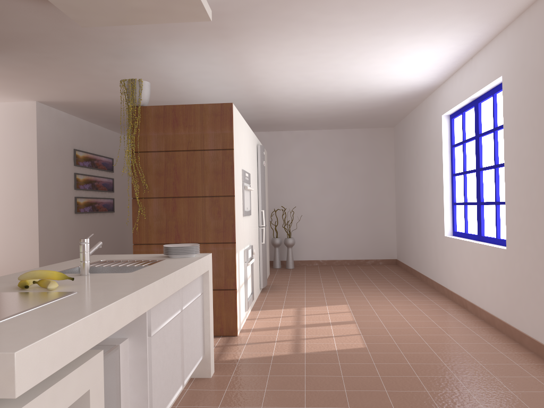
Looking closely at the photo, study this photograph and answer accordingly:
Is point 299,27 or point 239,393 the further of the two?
point 299,27

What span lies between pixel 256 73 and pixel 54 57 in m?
1.92

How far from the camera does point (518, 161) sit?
3619 mm

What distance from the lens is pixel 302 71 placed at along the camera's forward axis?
4906 millimetres

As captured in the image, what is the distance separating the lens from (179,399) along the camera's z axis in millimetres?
2723

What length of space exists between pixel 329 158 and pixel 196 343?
626cm

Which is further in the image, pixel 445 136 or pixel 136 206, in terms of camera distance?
pixel 445 136

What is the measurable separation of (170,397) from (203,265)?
2.76 feet

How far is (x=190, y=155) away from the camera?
160 inches

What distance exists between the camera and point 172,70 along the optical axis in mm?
4751

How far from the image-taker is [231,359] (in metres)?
3.41

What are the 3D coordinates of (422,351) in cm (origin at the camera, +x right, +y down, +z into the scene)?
(111, 110, 349)

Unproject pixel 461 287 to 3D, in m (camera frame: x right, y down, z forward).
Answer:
(2.02, 0.89, 5.01)

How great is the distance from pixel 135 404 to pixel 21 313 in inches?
32.8

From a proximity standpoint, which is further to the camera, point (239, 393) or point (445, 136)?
point (445, 136)

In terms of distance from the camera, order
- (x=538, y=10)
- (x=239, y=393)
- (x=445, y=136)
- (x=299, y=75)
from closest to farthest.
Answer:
(x=239, y=393)
(x=538, y=10)
(x=299, y=75)
(x=445, y=136)

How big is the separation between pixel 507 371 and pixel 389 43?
8.98 ft

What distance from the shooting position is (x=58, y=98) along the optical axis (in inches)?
230

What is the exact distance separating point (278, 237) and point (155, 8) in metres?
5.93

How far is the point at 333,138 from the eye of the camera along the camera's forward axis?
8.66 m

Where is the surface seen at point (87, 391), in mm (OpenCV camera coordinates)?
(-565, 575, 1442)

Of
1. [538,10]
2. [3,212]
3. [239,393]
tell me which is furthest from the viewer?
[3,212]

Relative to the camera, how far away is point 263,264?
19.9 ft
